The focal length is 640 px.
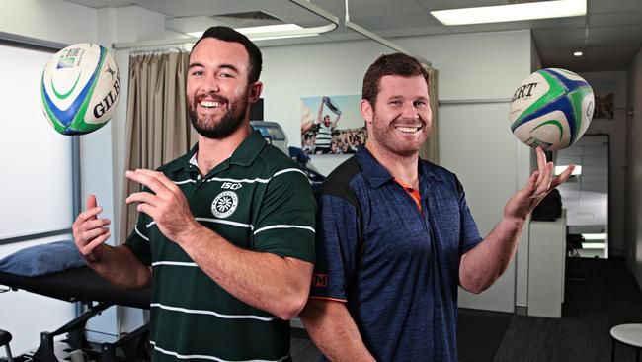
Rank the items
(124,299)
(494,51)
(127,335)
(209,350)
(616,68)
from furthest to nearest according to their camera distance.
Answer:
(616,68)
(494,51)
(127,335)
(124,299)
(209,350)

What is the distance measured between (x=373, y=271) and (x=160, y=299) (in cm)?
52

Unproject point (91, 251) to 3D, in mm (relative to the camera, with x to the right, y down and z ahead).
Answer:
(-535, 165, 1490)

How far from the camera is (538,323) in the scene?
575cm

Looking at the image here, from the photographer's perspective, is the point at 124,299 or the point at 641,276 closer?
the point at 124,299

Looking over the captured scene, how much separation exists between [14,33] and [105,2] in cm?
75

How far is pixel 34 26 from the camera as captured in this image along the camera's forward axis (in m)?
4.37

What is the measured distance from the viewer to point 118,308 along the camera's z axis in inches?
200

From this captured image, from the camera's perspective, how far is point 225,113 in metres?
1.48

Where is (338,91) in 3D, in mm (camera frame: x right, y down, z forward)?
(175, -904, 6465)

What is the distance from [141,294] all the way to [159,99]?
156 centimetres

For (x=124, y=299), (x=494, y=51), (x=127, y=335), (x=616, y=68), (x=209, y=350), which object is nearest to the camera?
(x=209, y=350)

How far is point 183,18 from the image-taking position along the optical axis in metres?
5.31

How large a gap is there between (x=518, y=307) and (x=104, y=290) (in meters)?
4.08

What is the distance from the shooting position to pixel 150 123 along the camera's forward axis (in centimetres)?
446

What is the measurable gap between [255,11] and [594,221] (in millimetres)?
6608

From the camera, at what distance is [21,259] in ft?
12.4

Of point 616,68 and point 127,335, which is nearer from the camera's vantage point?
point 127,335

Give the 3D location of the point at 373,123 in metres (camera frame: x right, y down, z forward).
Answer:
(0.14, -0.15, 1.71)

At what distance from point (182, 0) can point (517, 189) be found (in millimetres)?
3511

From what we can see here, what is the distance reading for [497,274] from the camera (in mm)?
1745

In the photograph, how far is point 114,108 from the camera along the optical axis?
2.02m

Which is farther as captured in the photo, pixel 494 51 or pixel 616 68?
pixel 616 68
